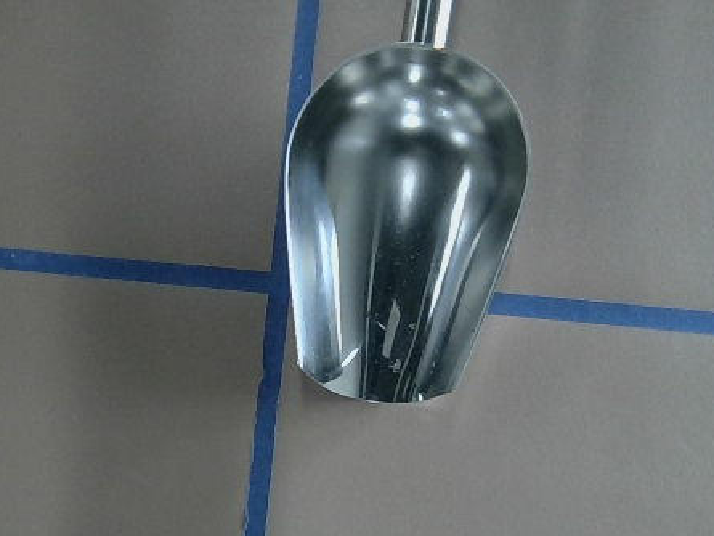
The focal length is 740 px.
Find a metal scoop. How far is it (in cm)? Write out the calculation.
Position in the image: (408, 146)
Endpoints: (286, 188), (523, 188)
Size in pixels = 523 − 286 = 237 px
Actual size ≈ 9.5 cm
Distance from the camera = focal length × actual size ÷ size in pixels = 740 × 9.5 ÷ 237 = 29.7 cm
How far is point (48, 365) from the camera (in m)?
0.350
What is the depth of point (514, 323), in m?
0.336
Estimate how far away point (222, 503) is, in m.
0.345
